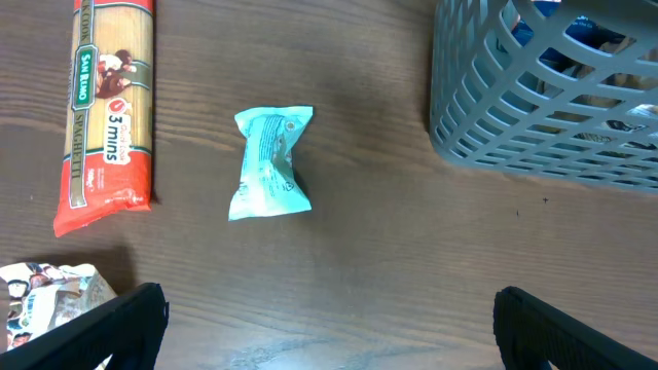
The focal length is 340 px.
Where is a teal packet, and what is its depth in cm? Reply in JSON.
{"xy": [268, 195], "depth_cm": 31.9}
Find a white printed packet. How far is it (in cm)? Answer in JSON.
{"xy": [56, 293], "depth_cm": 28.9}
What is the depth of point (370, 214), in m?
0.36
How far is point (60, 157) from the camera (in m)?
0.36
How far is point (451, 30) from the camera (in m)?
0.29
